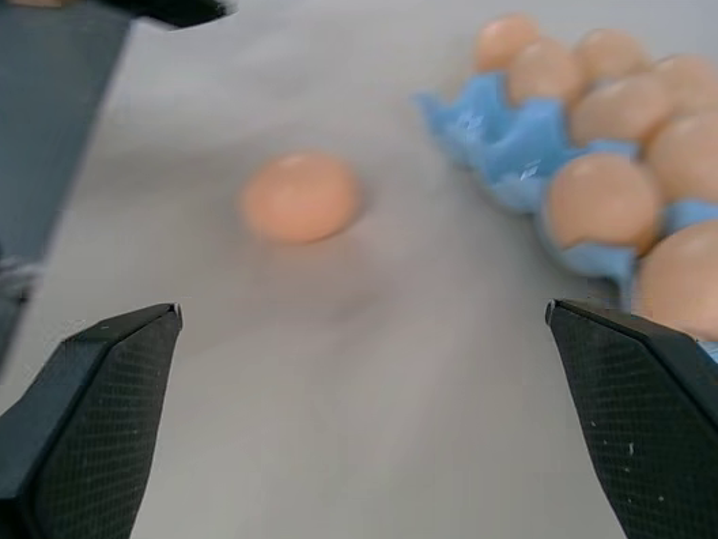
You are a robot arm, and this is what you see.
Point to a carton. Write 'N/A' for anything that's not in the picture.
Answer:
column 513, row 139
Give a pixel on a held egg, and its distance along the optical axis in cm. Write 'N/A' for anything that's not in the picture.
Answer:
N/A
